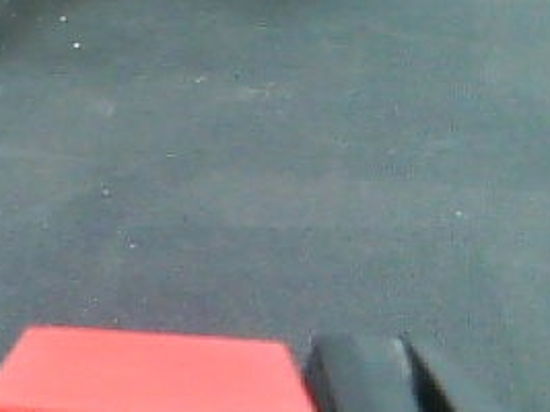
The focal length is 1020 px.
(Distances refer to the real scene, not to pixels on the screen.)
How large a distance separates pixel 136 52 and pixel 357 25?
0.692 ft

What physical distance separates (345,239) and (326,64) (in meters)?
0.270

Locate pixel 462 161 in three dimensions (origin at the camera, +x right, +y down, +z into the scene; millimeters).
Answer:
(132, -33, 756)

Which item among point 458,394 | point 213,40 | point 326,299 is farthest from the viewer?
point 213,40

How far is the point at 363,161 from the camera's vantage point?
75.3 centimetres

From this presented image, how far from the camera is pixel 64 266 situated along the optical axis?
632 mm

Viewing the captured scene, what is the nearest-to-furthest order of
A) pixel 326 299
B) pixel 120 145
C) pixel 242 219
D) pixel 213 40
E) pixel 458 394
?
pixel 458 394, pixel 326 299, pixel 242 219, pixel 120 145, pixel 213 40

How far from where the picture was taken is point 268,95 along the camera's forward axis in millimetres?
843

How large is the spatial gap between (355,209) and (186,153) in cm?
13.9

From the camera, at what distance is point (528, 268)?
646 mm

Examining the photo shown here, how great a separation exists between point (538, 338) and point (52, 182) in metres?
0.338

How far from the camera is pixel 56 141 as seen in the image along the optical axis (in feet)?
2.526

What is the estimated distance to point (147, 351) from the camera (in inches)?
4.43

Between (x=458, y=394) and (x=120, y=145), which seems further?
(x=120, y=145)

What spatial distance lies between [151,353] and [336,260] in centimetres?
53.7

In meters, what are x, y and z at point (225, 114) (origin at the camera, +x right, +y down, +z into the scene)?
(-0.039, -0.073, 0.813)

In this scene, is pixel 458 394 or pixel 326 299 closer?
pixel 458 394

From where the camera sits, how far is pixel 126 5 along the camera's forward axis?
1.017 m

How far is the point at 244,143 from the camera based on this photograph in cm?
77.1

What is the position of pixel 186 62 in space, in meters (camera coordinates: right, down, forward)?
(-0.078, -0.127, 0.897)

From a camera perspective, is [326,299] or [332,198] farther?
[332,198]

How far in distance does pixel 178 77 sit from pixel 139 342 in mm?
770

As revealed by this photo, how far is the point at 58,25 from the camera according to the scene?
3.183 ft
